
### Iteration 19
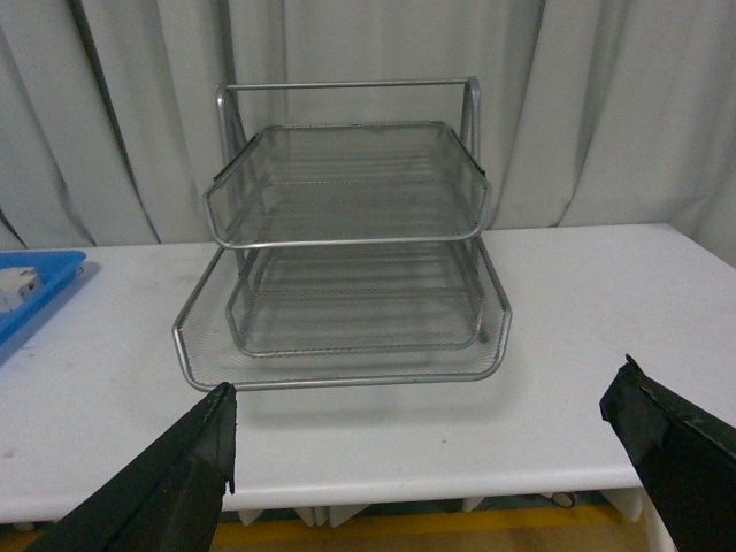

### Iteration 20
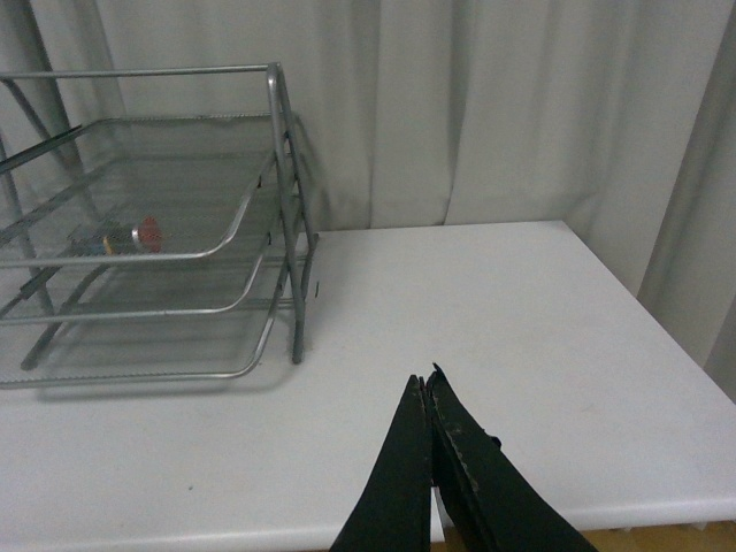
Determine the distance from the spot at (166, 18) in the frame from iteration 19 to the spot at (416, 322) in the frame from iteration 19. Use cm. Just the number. 48.9
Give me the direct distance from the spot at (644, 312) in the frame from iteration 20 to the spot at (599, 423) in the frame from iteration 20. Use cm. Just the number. 20.0
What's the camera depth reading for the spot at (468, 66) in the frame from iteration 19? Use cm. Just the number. 64.1
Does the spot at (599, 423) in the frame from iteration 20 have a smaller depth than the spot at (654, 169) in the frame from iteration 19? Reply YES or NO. YES.
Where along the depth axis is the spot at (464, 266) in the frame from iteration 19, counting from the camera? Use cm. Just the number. 59.8
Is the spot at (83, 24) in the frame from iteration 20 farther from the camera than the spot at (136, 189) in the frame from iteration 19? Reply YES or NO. NO.
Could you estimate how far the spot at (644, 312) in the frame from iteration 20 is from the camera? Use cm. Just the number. 53.1
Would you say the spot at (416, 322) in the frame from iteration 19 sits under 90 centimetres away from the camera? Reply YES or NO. YES.
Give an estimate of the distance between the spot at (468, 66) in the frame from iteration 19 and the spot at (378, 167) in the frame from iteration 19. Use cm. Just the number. 19.6
